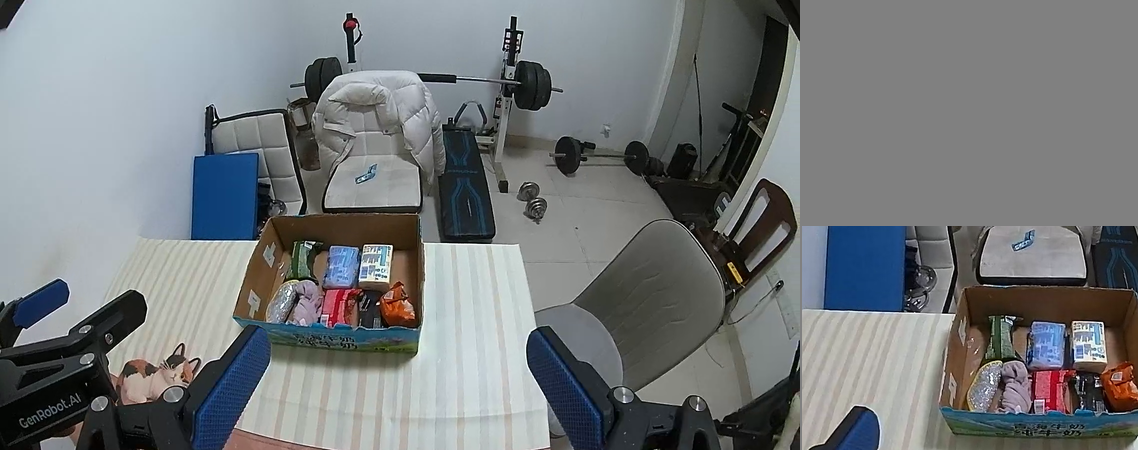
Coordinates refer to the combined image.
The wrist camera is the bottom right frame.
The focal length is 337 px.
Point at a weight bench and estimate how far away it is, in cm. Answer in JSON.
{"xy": [1122, 256], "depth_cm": 161.0}
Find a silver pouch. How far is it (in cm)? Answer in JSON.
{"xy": [984, 389], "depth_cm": 52.5}
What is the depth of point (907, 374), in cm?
59.7
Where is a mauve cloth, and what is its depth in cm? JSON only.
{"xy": [1014, 386], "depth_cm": 52.6}
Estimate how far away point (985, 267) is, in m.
1.208
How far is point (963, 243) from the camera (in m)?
1.751
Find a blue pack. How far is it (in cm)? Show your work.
Pixel: (1047, 344)
Opposite edges: (1028, 345), (1065, 347)
Size in pixels = √((1065 - 1028)² + (347 - 345)²) = 37 px
Physical size ≈ 6.4 cm
Depth = focal length · physical size / size in pixels = 337 · 6.4 / 37 = 58.3 cm
